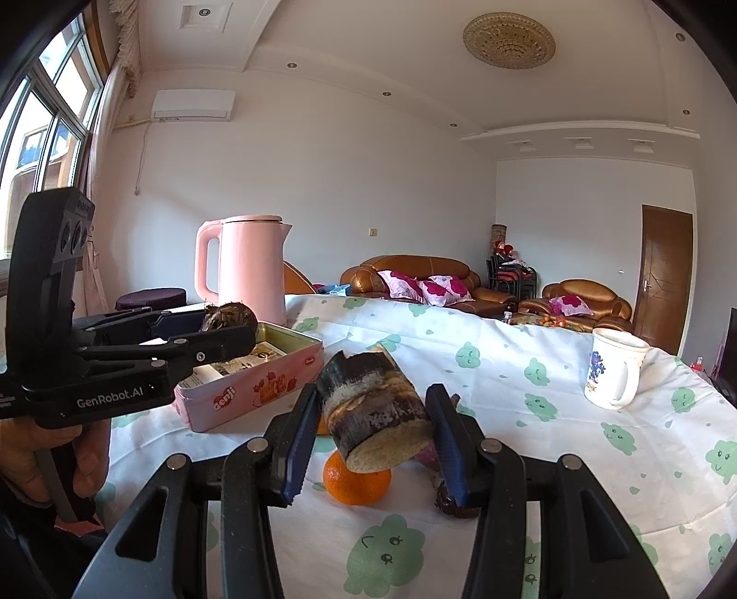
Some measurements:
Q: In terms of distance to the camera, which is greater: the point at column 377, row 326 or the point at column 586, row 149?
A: point at column 586, row 149
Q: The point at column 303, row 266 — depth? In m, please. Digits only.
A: 2.77
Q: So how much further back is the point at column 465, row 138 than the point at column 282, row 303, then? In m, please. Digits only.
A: 2.99
